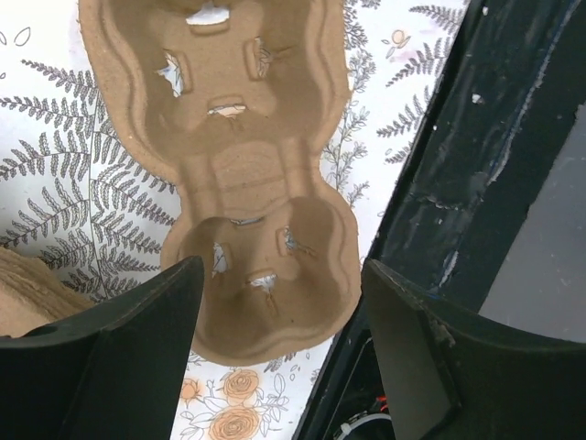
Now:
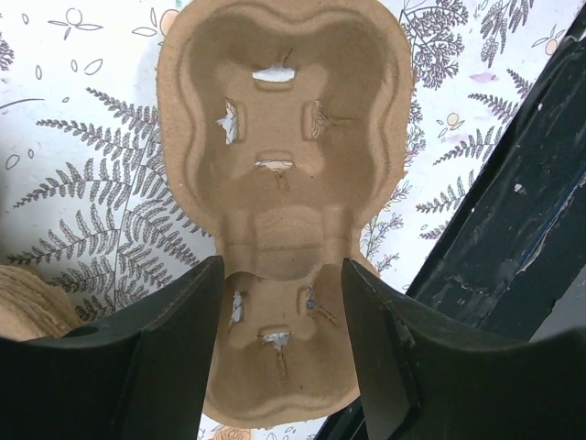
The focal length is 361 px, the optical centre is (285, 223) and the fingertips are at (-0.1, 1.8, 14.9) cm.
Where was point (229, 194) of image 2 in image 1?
[185, 144]
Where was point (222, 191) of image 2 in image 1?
[177, 142]
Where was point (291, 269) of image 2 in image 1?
[257, 204]
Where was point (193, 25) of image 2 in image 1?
out of view
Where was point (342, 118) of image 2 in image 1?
[282, 49]
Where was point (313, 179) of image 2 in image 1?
[268, 118]
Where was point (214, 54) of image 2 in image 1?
[141, 4]
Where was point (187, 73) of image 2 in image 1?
[111, 21]
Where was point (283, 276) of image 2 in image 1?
[251, 213]
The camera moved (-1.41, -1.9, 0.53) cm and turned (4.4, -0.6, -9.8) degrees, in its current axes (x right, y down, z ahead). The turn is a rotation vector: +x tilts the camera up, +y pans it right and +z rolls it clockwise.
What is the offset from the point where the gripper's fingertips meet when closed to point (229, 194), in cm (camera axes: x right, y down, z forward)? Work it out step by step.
In image 1: (185, 144)
Lens distortion: small
Without the rotation = (185, 144) rotated by (-4.4, 0.6, 9.8) degrees = (203, 157)
Disparity in y = 157 − 194 = -37 px
Pixels from centre = 157 − 223 = -66 px
Depth = (focal length × move down − pixels from centre × move ahead) / disparity = (361 × (-1.9) − (-66) × 0.53) / (-37) = (-685.9 − (-34.98)) / (-37) = -650.92 / (-37) = 17.6 cm
Right of the camera = (x − centre x) × depth / focal length = (229 − 285) × 17.6 / 361 = -2.7 cm
Down from the camera = (y − centre y) × depth / focal length = (194 − 223) × 17.6 / 361 = -1.4 cm
From the fingertips = (right, down, depth) − fingertips = (-2.7, -1.4, 17.6) − (-0.1, 1.8, 14.9) = (-2.6, -3.2, 2.7) cm
If I closed now, would that point be between the fingertips? no
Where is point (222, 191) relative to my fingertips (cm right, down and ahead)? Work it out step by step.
In image 1: (177, 142)
Lens distortion: small
Without the rotation = (177, 142) rotated by (-4.4, 0.6, 9.8) degrees = (195, 154)
Disparity in y = 154 − 191 = -37 px
Pixels from centre = 154 − 223 = -69 px
Depth = (focal length × move down − pixels from centre × move ahead) / disparity = (361 × (-1.9) − (-69) × 0.53) / (-37) = (-685.9 − (-36.57)) / (-37) = -649.33 / (-37) = 17.5 cm
Right of the camera = (x − centre x) × depth / focal length = (222 − 285) × 17.5 / 361 = -3.1 cm
Down from the camera = (y − centre y) × depth / focal length = (191 − 223) × 17.5 / 361 = -1.6 cm
From the fingertips = (right, down, depth) − fingertips = (-3.1, -1.6, 17.5) − (-0.1, 1.8, 14.9) = (-3.0, -3.4, 2.6) cm
If I closed now, would that point be between the fingertips? no
